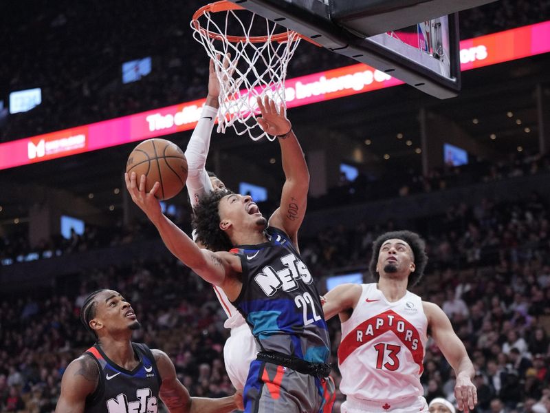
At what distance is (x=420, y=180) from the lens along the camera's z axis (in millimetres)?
19281

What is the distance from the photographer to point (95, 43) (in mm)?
25516

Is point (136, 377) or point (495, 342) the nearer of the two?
point (136, 377)

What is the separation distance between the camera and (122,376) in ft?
15.4

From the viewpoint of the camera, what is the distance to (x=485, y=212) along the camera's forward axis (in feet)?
56.3

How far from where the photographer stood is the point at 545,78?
19531 mm

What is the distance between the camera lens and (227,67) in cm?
562

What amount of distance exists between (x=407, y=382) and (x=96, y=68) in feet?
70.1

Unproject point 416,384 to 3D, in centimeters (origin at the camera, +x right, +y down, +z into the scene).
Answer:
(87, 108, 503)

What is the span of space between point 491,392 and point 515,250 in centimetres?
528

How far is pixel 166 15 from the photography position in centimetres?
2481

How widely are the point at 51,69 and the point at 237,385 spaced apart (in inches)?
872

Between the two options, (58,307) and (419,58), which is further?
(58,307)

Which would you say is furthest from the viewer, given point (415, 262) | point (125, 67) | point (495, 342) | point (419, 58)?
point (125, 67)

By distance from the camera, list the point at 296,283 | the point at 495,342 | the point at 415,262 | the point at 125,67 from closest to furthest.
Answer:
the point at 296,283 → the point at 415,262 → the point at 495,342 → the point at 125,67

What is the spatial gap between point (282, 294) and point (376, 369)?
1.40 metres

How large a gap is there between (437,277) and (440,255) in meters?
0.63

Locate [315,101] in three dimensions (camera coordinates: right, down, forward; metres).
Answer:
(0.81, -2.09, 16.42)

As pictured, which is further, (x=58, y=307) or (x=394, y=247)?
(x=58, y=307)

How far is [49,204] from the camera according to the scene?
87.2 ft

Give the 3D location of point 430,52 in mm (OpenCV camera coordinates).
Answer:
(895, -883, 4746)

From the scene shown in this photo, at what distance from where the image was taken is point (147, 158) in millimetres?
3689

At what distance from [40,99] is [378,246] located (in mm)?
20392
